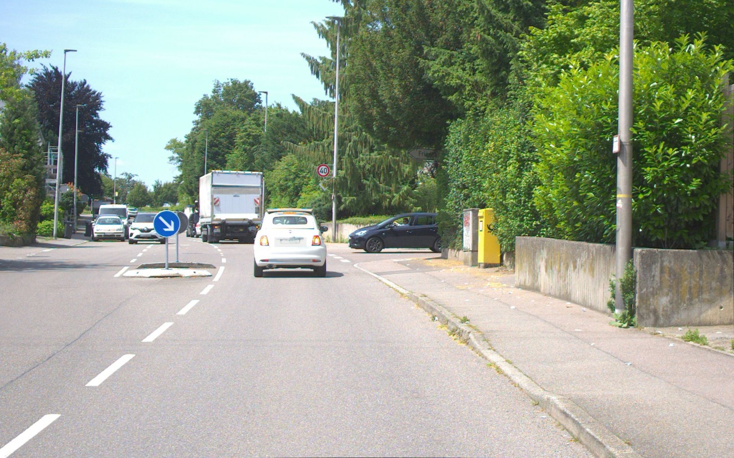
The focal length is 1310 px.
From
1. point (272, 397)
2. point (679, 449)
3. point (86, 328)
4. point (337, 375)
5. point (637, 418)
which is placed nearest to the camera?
point (679, 449)

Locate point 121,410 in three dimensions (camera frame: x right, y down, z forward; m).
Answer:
(-1.80, 1.37, 9.67)

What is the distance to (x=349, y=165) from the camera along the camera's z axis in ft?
211

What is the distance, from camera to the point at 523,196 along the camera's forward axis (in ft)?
88.7

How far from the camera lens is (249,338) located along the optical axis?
15082 millimetres

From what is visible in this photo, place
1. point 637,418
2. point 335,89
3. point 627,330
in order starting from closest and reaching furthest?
point 637,418 → point 627,330 → point 335,89

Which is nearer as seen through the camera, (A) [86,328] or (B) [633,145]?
(B) [633,145]

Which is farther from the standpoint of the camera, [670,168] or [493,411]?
[670,168]

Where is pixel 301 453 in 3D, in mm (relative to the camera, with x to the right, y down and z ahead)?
(-387, 1393, 8013)

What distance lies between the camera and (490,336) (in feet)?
46.1

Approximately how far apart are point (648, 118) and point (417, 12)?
18.1 metres

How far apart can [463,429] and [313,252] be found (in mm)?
19660

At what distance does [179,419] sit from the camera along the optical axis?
9353 millimetres

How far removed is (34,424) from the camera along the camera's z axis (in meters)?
9.20

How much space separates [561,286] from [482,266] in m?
10.2

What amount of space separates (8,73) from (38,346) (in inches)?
835

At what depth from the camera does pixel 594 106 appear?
15957 millimetres

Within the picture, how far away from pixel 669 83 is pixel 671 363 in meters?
4.88

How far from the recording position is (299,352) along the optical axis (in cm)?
1361

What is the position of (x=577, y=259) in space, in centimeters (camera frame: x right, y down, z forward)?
(305, 50, 1878)

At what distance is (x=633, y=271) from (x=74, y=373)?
655 centimetres

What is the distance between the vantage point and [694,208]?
1515cm

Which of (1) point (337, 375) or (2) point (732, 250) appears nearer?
(1) point (337, 375)
